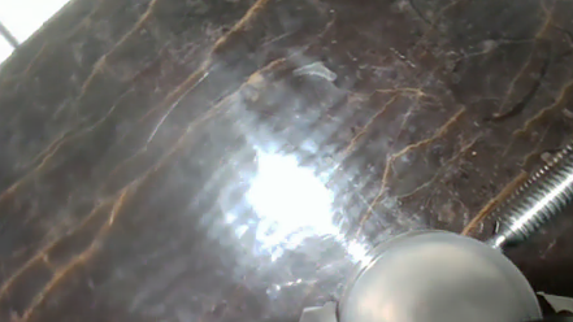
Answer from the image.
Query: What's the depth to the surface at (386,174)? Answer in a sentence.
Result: Relative to the camera, the surface at (386,174) sits at a depth of 27.2 cm.
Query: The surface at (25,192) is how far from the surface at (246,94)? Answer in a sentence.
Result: Measured in 3D, the distance from the surface at (246,94) to the surface at (25,192) is 11.3 cm.
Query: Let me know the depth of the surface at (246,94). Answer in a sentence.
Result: The depth at the surface at (246,94) is 28.4 cm.
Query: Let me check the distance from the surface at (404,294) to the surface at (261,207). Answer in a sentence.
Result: A straight line from the surface at (404,294) to the surface at (261,207) would be 10.3 cm long.
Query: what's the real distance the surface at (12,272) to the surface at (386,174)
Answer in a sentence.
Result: The surface at (386,174) lies at a distance from the surface at (12,272) of about 18.0 cm.
